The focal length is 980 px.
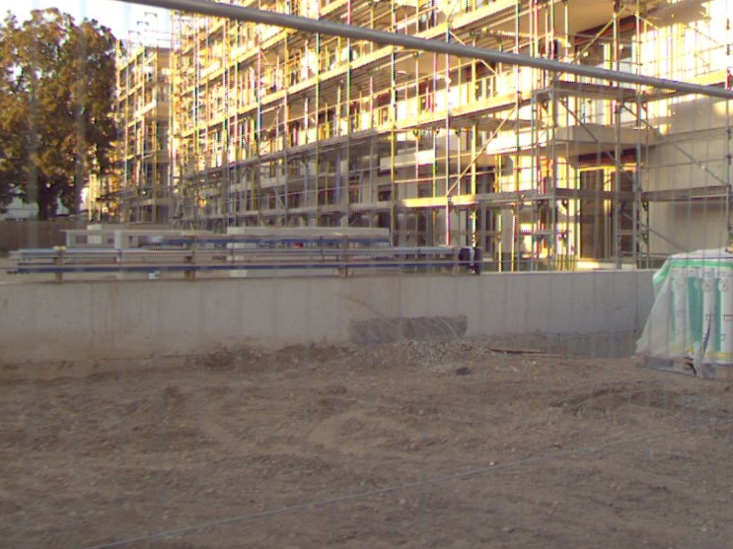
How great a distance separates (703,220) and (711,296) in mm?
10915

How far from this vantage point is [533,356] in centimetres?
1050

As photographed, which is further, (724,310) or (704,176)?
(704,176)

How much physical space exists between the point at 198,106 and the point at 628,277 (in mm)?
42783

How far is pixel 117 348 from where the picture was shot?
967 centimetres

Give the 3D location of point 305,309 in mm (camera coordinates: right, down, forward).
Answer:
(-645, 354, 10450)

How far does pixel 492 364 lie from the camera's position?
984 cm

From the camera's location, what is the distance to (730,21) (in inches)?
670

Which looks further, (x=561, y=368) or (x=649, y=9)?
(x=649, y=9)

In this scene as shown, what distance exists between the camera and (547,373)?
9498 millimetres

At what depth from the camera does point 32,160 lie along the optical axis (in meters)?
63.9

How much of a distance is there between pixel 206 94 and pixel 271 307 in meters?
40.4

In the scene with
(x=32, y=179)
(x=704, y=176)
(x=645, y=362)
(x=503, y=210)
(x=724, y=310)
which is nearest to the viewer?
(x=724, y=310)

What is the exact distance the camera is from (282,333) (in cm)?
1034

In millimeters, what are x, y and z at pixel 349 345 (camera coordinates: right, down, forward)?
(-174, 731, 10637)

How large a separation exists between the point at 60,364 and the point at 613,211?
15.5 meters

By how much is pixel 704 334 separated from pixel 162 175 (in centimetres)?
6168

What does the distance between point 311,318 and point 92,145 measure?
195 feet

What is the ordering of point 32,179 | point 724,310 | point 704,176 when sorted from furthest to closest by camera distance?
point 32,179
point 704,176
point 724,310

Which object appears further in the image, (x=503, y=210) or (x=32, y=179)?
(x=32, y=179)

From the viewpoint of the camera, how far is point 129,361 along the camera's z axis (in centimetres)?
973

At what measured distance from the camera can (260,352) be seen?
10.1m

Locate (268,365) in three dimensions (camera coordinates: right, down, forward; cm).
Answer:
(-97, 87, 992)
